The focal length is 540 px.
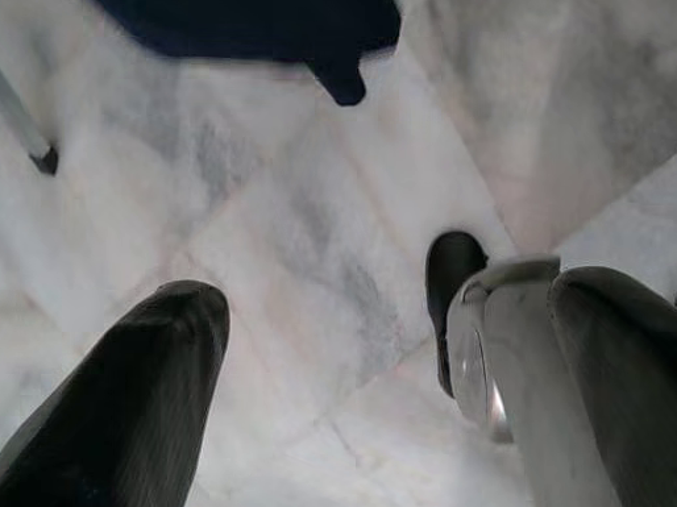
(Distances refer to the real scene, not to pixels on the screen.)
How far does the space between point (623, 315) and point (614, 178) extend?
22.63 inches

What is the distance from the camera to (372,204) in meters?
0.62

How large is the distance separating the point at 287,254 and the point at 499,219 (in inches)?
9.80

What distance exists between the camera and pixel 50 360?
70.5cm

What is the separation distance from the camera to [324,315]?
64.1 cm

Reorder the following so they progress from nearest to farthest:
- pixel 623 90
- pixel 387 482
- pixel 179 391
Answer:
pixel 179 391, pixel 623 90, pixel 387 482

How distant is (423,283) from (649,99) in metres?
0.32

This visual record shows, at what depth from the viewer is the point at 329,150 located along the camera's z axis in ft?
2.05

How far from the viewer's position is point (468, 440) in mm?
624

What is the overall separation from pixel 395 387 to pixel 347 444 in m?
0.09

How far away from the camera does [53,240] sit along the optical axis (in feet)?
2.26

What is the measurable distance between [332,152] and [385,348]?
0.24m

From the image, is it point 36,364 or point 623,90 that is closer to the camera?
point 623,90

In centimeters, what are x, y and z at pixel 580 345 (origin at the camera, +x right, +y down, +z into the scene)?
(4.1, 1.6, 8.8)

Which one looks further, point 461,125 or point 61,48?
point 61,48

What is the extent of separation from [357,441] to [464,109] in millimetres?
410

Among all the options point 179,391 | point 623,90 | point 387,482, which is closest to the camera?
point 179,391

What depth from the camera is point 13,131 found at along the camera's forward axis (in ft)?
2.00

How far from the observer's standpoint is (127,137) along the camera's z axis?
26.06 inches

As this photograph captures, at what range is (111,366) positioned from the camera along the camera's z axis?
0.07m

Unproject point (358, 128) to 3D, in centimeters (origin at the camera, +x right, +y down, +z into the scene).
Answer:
(2.4, -14.3, 61.9)

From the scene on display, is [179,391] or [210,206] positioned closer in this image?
[179,391]

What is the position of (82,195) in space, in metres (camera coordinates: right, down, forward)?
(-0.315, -0.071, 0.678)
